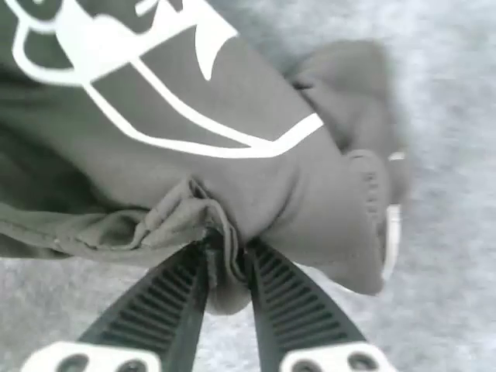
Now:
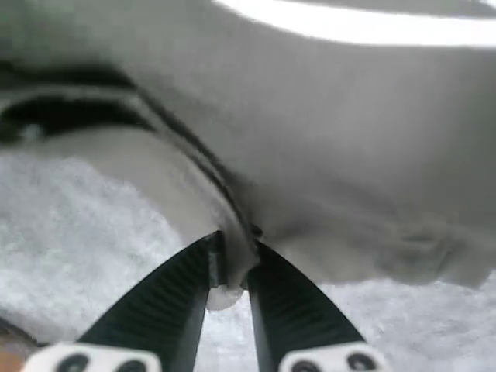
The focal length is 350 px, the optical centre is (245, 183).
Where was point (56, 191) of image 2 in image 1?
[63, 306]
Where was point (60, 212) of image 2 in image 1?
[64, 324]
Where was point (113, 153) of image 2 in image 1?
[111, 268]
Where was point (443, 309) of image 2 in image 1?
hidden
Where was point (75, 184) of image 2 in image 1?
[79, 298]
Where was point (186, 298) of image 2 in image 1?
on the gripper
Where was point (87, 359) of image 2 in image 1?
on the gripper
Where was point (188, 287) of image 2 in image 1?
on the gripper
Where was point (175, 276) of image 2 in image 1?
on the gripper
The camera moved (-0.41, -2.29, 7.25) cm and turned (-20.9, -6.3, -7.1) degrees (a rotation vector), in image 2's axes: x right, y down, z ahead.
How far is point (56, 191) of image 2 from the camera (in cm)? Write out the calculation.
Same point in image 1: (63, 306)
Lens distortion: small
Corrected for the turn = (63, 306) rotated by (20.9, 6.3, 7.1) degrees = (112, 153)
Parallax in x = 112 - 56 = 56 px
Pixels from centre = 112 - 245 = -133 px
Depth = (focal length · move right - pixels from centre · move ahead) / parallax = (350 · (-0.41) - (-133) · 7.25) / 56 = (-143.5 - (-964.25)) / 56 = 820.75 / 56 = 14.7 cm
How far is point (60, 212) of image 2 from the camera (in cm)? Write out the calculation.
Same point in image 1: (64, 324)
Lens distortion: small
Corrected for the turn = (64, 324) rotated by (20.9, 6.3, 7.1) degrees = (113, 168)
Parallax in x = 113 - 60 = 53 px
Pixels from centre = 113 - 245 = -132 px
Depth = (focal length · move right - pixels from centre · move ahead) / parallax = (350 · (-0.41) - (-132) · 7.25) / 53 = (-143.5 - (-957)) / 53 = 813.5 / 53 = 15.3 cm
